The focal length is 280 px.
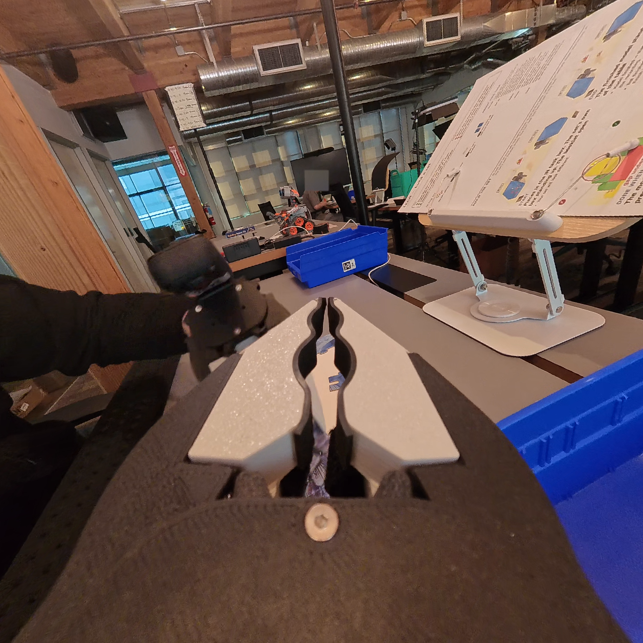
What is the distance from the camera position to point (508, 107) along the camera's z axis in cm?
44.5

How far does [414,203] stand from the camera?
567 mm

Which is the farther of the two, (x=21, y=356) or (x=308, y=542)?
(x=21, y=356)

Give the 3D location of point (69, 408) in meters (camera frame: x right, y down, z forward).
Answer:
(-0.577, 0.204, 0.657)

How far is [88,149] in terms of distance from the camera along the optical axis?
4560 mm

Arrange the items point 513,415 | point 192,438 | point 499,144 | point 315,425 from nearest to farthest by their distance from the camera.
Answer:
point 192,438, point 513,415, point 315,425, point 499,144

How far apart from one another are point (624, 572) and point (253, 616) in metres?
0.27

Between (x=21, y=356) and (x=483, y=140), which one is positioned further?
(x=483, y=140)

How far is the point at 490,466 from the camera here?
61 mm

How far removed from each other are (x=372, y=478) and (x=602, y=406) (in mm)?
223

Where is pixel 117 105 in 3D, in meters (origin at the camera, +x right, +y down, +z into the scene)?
(-3.504, -3.713, 5.054)

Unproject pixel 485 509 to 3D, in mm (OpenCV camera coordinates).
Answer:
(32, 37, 54)

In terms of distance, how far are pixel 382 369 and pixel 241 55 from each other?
6.19 meters

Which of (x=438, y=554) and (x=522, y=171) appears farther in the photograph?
(x=522, y=171)

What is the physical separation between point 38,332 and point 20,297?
5.1cm

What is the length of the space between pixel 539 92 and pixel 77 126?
6.30 meters

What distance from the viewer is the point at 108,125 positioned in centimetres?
505.0

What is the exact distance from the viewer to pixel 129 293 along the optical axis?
1.479ft

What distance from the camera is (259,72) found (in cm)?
405.5

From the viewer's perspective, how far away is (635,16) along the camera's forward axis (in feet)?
1.05

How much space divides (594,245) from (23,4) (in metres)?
5.70

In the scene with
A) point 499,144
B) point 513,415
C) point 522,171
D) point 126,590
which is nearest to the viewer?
point 126,590

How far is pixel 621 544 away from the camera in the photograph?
18.4 cm
